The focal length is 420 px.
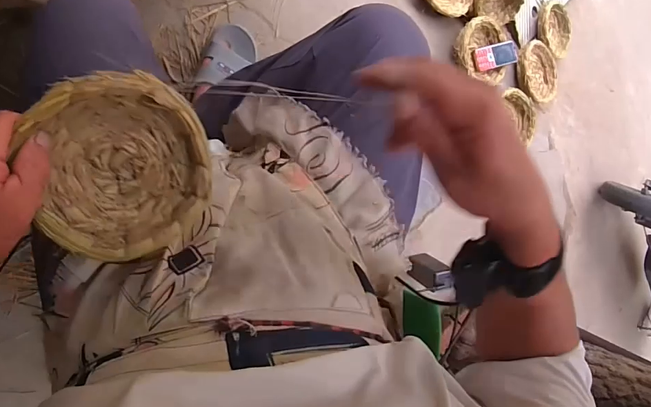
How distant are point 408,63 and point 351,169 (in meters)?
0.229

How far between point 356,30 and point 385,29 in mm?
35

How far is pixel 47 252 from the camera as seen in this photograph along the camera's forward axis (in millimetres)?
349

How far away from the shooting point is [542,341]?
35.9 cm

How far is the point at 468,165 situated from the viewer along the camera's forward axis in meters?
0.260

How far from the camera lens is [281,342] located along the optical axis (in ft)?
0.994

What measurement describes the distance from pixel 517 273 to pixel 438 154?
138mm

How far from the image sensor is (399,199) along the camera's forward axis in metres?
0.508

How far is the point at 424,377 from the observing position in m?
0.305

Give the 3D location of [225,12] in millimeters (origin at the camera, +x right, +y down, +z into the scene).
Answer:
(-198, -399, 804)

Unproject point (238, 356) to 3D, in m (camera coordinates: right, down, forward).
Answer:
(-0.056, 0.112, 0.287)

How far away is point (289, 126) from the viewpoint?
0.508 m

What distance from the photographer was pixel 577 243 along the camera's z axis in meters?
1.361

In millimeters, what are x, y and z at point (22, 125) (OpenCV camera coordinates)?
(-201, -47, 228)

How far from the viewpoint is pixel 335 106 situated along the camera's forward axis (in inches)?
18.80

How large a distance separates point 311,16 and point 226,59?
0.252m
